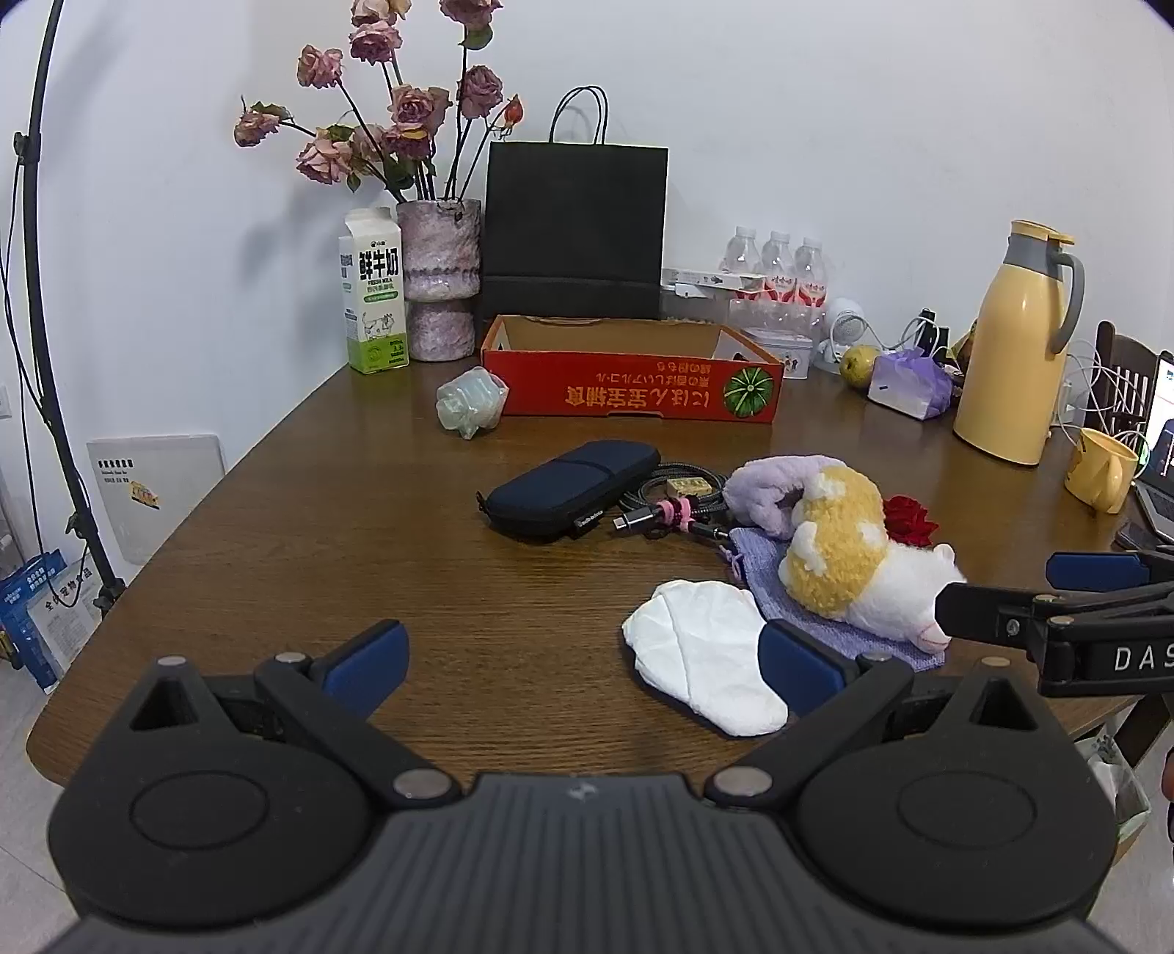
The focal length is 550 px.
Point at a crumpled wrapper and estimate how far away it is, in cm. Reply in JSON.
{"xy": [469, 401], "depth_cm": 48.7}
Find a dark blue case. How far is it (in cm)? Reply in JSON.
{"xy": [572, 489], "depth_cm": 36.2}
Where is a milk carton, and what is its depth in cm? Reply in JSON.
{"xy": [374, 294], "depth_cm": 67.1}
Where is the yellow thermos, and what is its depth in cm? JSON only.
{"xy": [1016, 346], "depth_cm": 49.7}
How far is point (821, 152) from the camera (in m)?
0.739
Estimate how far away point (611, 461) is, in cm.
39.8
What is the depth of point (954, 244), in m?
0.809
